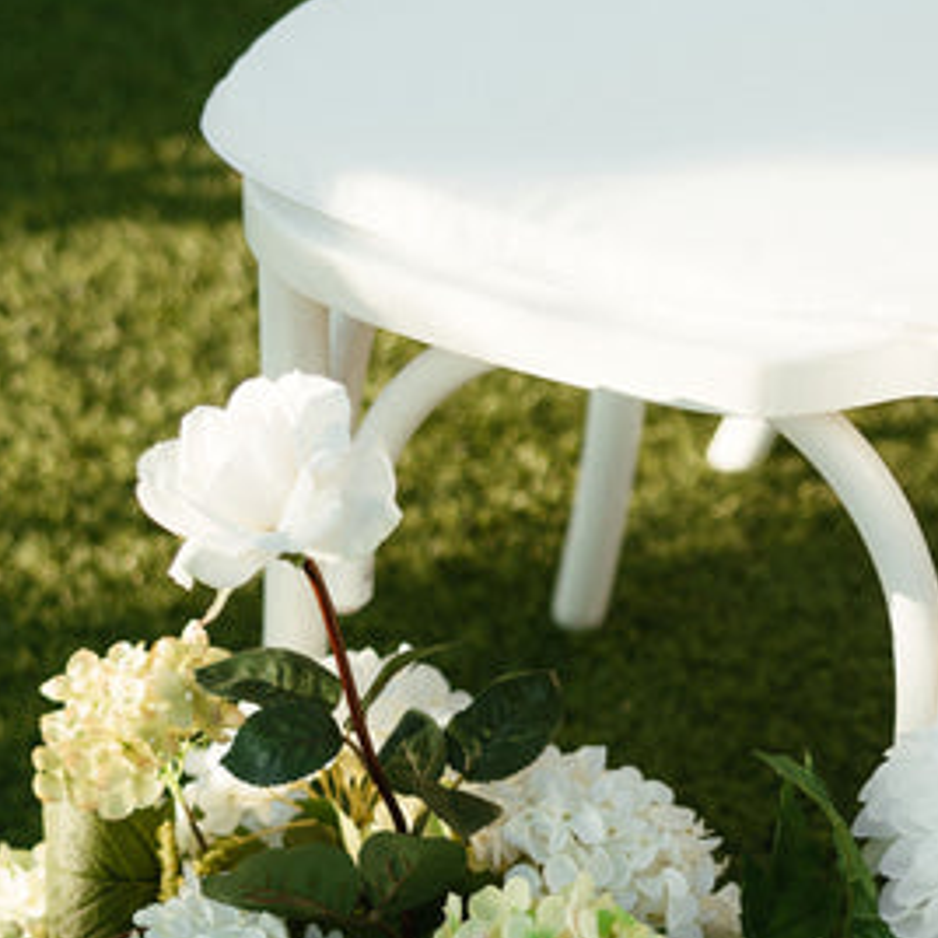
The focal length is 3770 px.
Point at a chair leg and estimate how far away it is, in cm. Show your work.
Position in the image: (292, 355)
Edge pixels: (271, 267), (299, 652)
Apparent span = sqrt((299 - 271)^2 + (652 - 267)^2) = 386 px
True span: about 17.2 cm
Distance = focal length * true span / apparent span = 3770 * 17.2 / 386 = 168.0 cm
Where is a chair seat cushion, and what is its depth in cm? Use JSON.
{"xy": [680, 134], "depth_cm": 157.4}
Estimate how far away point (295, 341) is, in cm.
167.2
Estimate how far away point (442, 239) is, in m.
1.55
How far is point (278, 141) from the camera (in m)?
1.60
